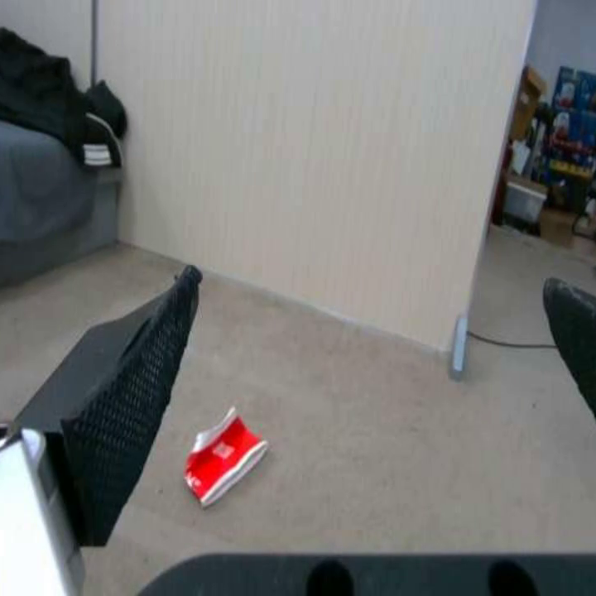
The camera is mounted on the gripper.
Question: Along whichever side is longest, how long is the carton @ 222,458?
Answer: approximately 14.1cm

